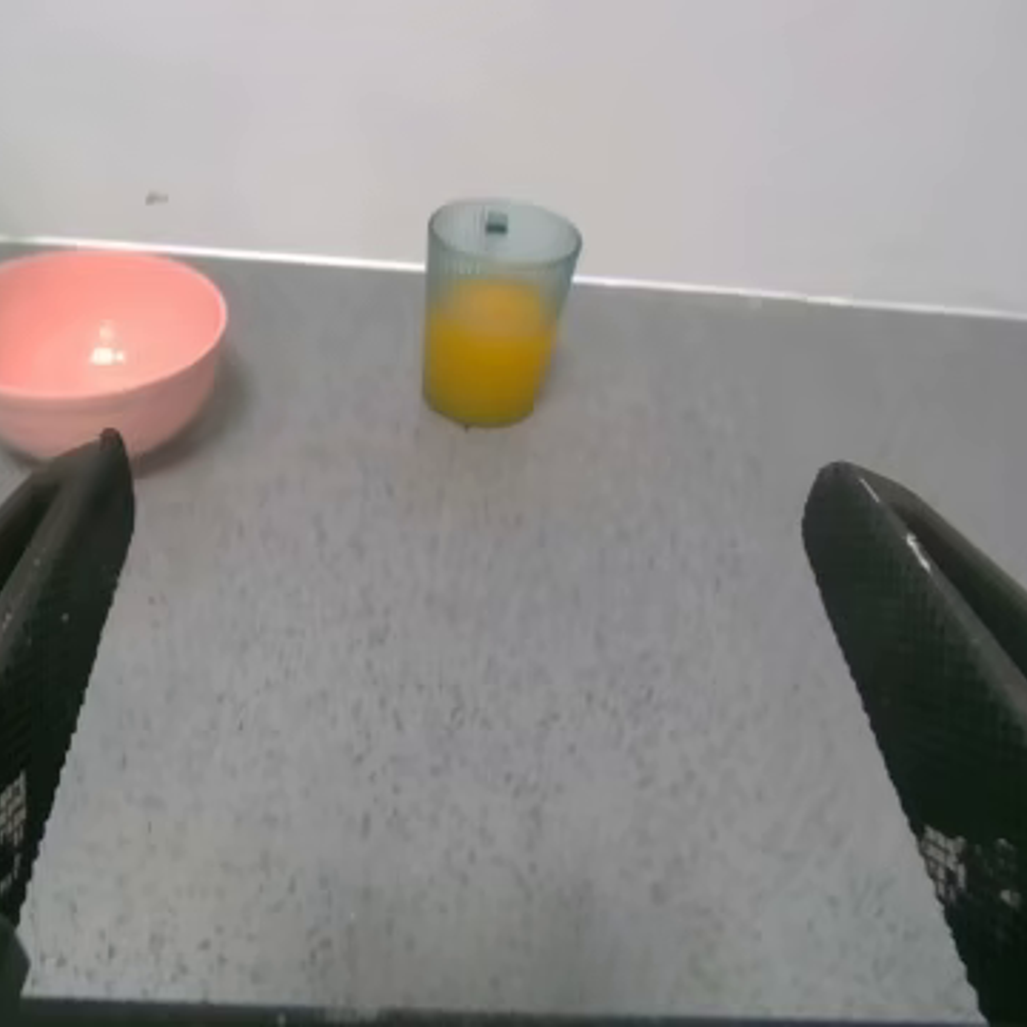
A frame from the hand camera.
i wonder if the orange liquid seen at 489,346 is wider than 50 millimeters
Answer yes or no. Yes
